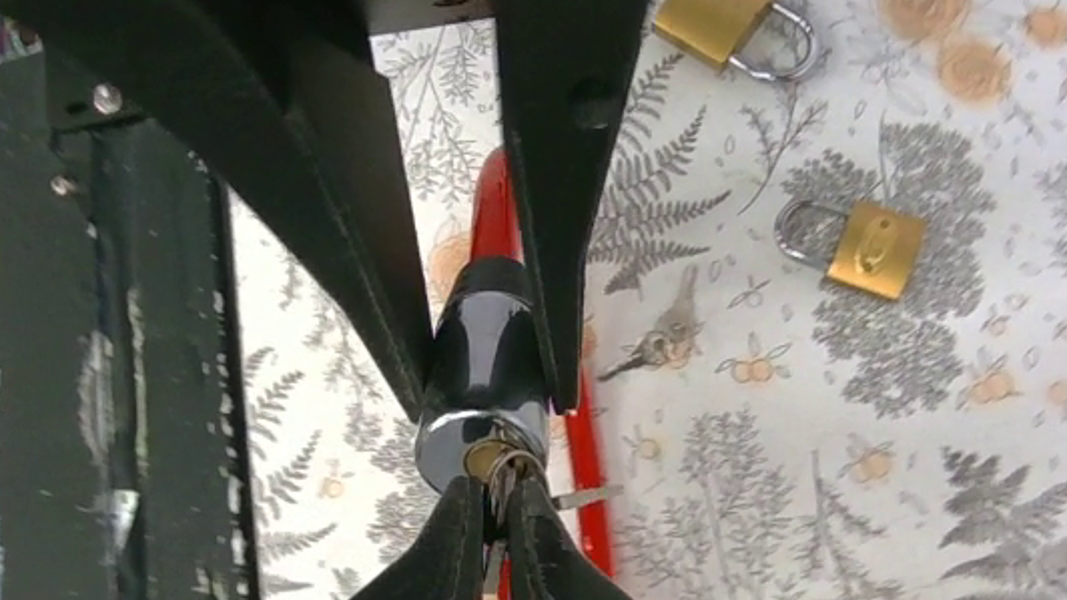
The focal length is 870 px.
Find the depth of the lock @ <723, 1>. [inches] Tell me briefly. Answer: Seen from the camera, the lock @ <723, 1> lies at a depth of 15.2 inches.
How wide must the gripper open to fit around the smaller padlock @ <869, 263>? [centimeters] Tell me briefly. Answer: The estimated width of the smaller padlock @ <869, 263> is 3.5 centimeters.
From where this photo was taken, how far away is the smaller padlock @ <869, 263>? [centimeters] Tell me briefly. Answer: The distance from the camera to the smaller padlock @ <869, 263> is 36.1 centimeters.
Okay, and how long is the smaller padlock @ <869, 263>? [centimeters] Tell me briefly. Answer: The object referred to as the smaller padlock @ <869, 263> is roughly 5.9 centimeters long.
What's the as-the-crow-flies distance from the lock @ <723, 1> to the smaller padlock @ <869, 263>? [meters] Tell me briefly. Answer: The lock @ <723, 1> and the smaller padlock @ <869, 263> sit about 0.136 meters from each other.
